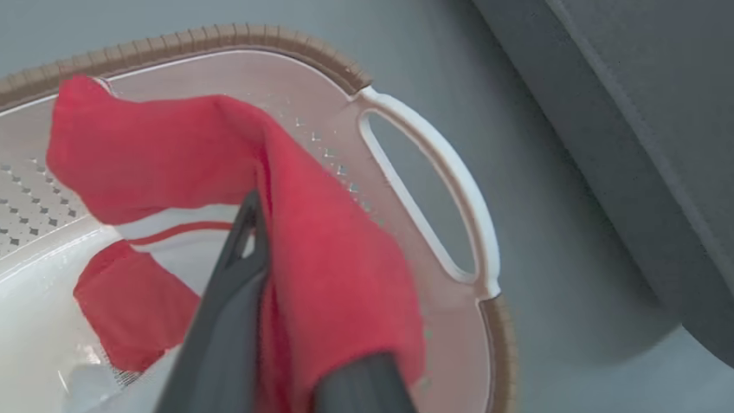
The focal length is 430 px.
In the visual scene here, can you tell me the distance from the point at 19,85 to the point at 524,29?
34.8 centimetres

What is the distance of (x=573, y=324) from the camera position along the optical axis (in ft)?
1.429

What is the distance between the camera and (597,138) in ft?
1.140

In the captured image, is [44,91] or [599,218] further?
[599,218]

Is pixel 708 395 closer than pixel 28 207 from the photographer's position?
No

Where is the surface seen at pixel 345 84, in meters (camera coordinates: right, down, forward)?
(-0.010, -0.057, 0.197)

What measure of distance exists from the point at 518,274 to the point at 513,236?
36mm

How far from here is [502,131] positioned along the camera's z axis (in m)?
0.472

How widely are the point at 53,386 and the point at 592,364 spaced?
443 millimetres

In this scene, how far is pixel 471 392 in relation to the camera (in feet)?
0.639

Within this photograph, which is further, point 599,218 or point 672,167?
point 599,218

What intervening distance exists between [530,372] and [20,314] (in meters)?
0.400

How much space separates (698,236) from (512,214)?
0.148 m

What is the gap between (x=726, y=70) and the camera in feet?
0.877

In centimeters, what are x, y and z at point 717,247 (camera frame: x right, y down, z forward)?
(23.0, 2.6, 31.4)

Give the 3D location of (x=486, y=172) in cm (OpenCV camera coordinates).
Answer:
(11.8, -3.5, 44.8)

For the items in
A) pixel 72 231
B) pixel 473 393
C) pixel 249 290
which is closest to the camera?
pixel 249 290

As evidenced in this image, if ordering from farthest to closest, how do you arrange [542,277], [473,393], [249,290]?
[542,277] → [473,393] → [249,290]

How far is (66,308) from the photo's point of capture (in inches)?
10.06

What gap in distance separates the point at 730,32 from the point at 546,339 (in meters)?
0.274

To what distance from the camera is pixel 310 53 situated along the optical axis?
7.63 inches

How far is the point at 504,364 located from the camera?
0.187 metres

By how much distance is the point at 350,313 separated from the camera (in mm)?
67
